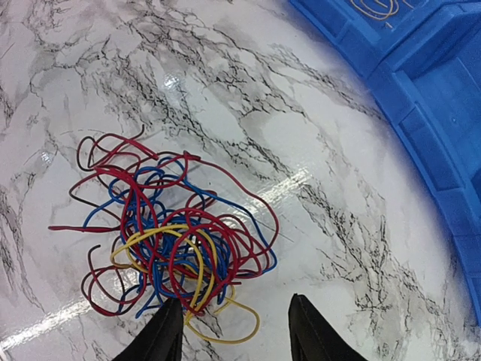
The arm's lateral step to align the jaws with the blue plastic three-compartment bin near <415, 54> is 5.1 inches to the right.
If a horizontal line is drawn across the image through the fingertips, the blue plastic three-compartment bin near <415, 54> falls above it.
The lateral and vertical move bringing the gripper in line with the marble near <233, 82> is 0.0 inches to the left and 2.7 inches up.
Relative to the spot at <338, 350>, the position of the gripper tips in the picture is higher.
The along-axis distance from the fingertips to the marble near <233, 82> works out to 6.3 inches.
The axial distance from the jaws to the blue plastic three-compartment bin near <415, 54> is 4.1 inches.
